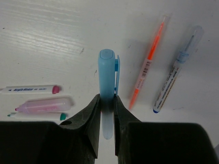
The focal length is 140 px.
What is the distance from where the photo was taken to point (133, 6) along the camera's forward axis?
0.148 m

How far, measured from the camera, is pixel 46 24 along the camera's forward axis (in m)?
0.164

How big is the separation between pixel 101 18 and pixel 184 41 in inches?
4.12

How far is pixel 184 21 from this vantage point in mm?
153

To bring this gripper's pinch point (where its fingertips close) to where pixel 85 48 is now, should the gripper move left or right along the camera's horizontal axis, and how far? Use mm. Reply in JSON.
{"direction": "left", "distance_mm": 30}

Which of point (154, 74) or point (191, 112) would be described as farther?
point (191, 112)

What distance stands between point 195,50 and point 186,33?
27 millimetres

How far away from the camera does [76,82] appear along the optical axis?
207 millimetres

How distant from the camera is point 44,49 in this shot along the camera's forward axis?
0.181 metres

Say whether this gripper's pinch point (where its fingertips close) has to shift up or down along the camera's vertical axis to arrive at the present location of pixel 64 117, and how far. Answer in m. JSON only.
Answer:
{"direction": "down", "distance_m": 0.048}

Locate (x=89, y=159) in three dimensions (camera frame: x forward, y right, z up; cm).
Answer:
(8.2, -1.4, -4.8)

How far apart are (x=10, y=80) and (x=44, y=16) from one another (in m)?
0.125

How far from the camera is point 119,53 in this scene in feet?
0.584

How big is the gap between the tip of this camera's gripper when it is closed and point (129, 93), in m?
0.071

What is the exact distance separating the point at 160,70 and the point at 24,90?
212mm

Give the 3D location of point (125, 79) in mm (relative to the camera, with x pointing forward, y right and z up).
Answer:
(199, 20, 2)

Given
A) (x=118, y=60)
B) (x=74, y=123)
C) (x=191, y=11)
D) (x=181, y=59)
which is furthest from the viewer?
(x=181, y=59)

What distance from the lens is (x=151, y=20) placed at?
0.506 feet

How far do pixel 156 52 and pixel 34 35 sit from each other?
16.0cm

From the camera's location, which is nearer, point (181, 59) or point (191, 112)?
point (181, 59)

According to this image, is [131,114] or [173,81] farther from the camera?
[173,81]

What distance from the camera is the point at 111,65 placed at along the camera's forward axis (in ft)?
0.358

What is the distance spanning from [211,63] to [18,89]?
29.0 cm

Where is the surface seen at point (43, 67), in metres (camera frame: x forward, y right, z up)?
(0.197, -0.101, 0.020)

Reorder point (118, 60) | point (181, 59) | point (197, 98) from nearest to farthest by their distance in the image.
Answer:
1. point (118, 60)
2. point (181, 59)
3. point (197, 98)

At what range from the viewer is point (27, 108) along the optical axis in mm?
228

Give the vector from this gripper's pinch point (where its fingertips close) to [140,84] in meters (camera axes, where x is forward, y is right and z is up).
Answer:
(0.047, 0.046, 0.014)
